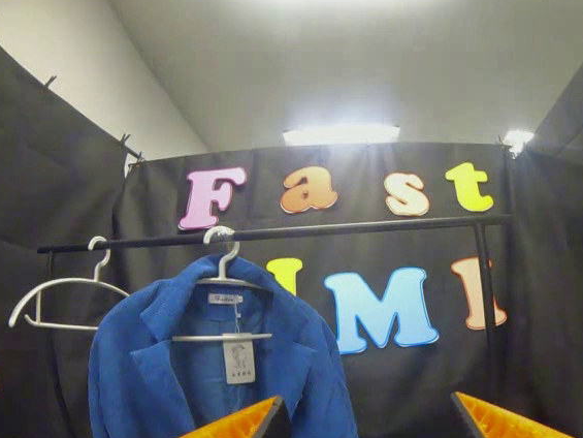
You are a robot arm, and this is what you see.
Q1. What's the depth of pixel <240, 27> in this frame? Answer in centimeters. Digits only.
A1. 184.2

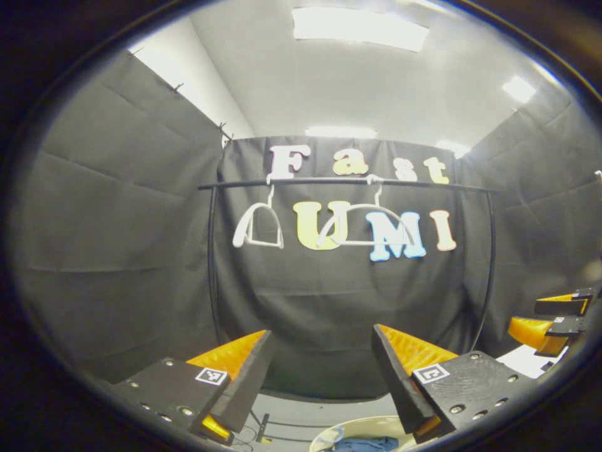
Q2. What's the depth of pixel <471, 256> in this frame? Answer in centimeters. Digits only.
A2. 88.3

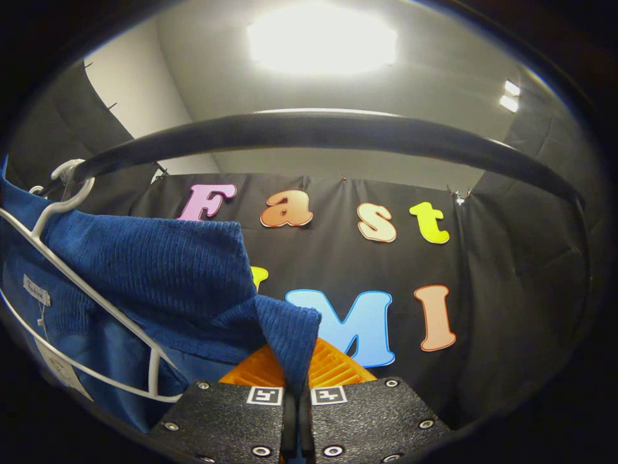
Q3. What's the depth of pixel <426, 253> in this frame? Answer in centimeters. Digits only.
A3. 76.3

